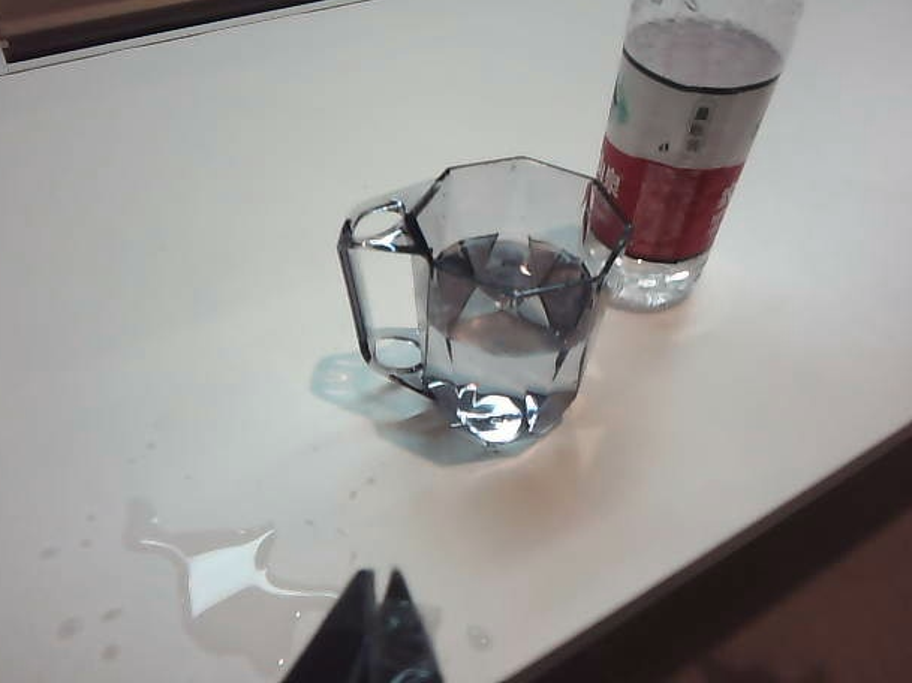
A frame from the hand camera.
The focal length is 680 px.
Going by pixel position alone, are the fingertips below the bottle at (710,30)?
yes
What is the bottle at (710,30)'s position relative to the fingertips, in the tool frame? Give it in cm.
right: 10.9 cm, up: 5.1 cm, forward: 22.1 cm
